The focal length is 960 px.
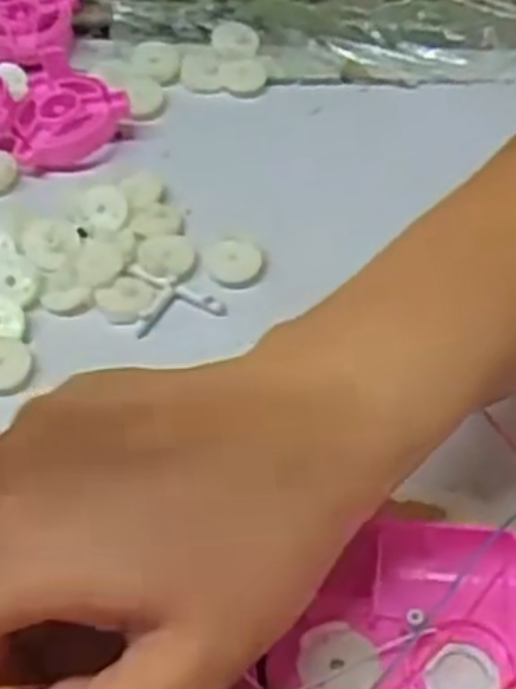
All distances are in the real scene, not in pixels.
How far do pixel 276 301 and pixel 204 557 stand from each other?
0.641 ft

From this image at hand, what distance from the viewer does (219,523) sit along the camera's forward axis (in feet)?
0.695

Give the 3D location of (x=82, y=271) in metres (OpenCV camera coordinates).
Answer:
(-0.072, -0.029, 0.396)

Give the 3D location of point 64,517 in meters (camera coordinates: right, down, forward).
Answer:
(-0.043, 0.039, 0.210)

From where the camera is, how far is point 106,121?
442 millimetres

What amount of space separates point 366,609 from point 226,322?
151 millimetres

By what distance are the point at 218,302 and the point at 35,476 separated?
7.27 inches

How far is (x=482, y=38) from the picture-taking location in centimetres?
49.5

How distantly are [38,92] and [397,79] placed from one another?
17.2cm

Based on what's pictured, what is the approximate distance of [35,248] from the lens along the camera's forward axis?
404mm

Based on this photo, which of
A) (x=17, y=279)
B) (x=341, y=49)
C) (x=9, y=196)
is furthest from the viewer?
(x=341, y=49)

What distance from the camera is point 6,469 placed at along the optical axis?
218mm

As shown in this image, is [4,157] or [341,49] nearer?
[4,157]

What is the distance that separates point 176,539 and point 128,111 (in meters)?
0.295

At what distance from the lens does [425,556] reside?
0.280 metres

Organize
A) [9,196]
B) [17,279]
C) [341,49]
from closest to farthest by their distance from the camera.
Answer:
1. [17,279]
2. [9,196]
3. [341,49]

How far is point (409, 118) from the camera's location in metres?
0.480

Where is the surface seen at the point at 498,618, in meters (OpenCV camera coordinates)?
(0.068, 0.078, 0.265)

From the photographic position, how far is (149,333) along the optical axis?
38.6cm

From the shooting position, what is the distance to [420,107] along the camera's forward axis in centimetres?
48.1

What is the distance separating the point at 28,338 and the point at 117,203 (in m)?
0.073
